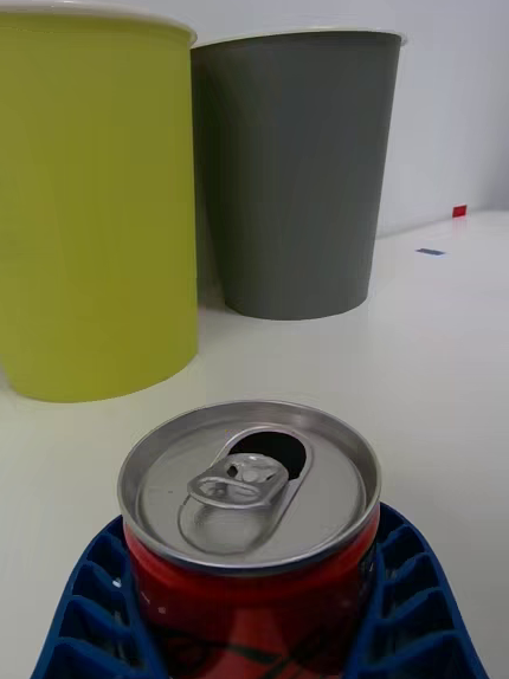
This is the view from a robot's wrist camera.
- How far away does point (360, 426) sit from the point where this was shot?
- approx. 11.0 inches
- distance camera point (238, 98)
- approx. 14.3 inches
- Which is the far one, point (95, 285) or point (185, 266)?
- point (185, 266)
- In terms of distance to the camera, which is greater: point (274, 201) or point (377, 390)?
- point (274, 201)
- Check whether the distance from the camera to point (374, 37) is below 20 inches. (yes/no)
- yes
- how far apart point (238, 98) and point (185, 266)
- approx. 5.4 inches
